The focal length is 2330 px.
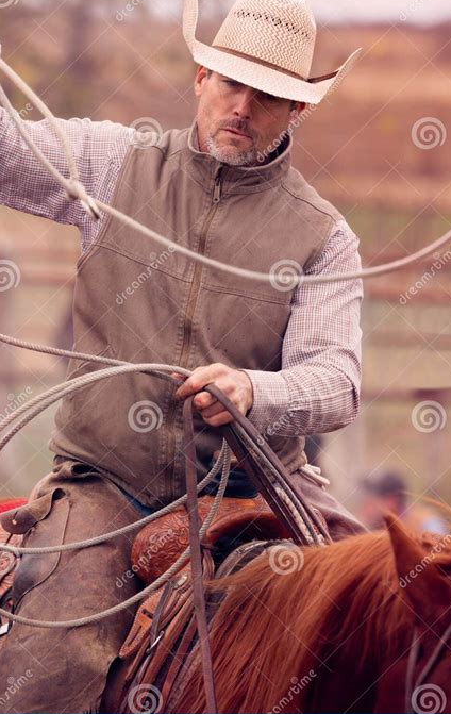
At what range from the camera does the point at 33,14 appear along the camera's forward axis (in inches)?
506

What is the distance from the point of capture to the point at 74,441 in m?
5.52

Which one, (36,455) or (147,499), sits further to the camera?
(36,455)

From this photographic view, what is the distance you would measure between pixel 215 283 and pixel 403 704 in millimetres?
1744

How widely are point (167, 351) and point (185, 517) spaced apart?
425mm

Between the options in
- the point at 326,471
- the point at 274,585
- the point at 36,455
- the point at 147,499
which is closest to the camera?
the point at 274,585

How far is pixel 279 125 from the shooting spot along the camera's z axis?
18.4ft

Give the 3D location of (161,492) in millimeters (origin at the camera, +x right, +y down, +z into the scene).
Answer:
(-149, 313, 5386)

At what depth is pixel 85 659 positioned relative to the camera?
487cm

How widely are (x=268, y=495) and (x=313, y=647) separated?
0.66m

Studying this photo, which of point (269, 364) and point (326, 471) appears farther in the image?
point (326, 471)

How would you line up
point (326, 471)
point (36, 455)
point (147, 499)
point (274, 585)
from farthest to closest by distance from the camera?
point (36, 455), point (326, 471), point (147, 499), point (274, 585)

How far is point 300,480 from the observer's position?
5.82m

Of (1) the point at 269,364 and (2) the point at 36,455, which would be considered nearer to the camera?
(1) the point at 269,364

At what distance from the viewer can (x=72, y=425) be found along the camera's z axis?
5522mm

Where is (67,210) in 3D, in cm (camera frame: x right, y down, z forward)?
(-40, -37, 587)

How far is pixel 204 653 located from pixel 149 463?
104 centimetres

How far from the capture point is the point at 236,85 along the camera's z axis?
5.43 metres

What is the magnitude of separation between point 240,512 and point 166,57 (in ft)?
28.4

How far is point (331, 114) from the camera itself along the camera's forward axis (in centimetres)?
1564

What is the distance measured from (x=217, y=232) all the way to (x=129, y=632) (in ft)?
3.36

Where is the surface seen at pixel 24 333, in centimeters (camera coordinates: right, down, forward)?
(-136, -16, 1578)

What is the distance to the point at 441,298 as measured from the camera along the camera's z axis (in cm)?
1405
